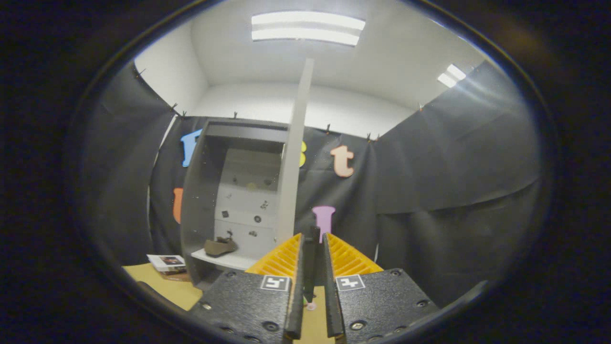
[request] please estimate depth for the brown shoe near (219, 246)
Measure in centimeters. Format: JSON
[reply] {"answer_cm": 50.6}
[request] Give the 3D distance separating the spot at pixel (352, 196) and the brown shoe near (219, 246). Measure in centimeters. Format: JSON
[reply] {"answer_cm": 89.4}
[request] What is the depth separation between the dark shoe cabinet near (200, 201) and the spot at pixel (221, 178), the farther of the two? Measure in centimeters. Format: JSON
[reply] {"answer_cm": 20.7}
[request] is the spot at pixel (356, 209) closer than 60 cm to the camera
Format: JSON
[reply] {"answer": false}
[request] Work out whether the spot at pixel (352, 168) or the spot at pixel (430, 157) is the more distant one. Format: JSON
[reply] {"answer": "spot at pixel (352, 168)"}
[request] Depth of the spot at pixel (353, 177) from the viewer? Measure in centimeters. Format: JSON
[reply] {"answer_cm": 110.3}
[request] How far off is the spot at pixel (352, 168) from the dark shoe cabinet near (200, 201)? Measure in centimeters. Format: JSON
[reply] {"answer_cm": 99.5}
